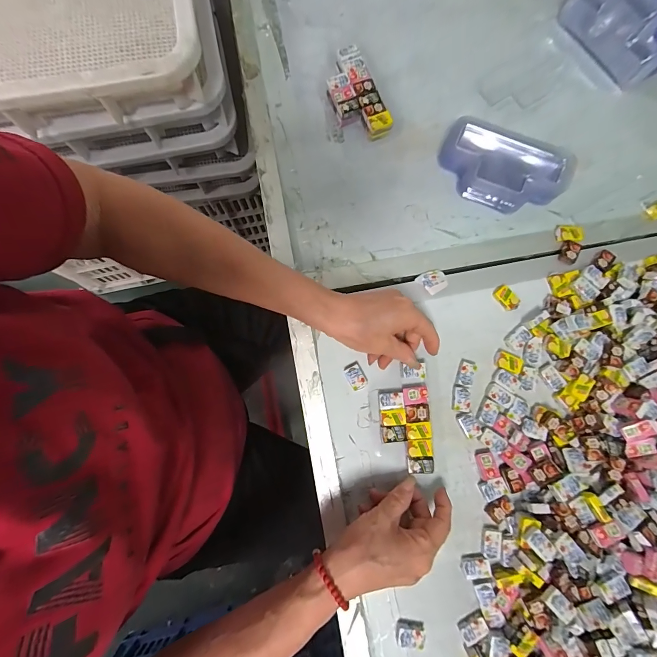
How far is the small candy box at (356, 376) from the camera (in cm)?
36.1
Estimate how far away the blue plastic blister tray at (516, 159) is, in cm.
39.0
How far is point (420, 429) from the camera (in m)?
0.348
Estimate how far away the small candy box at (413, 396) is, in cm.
35.8
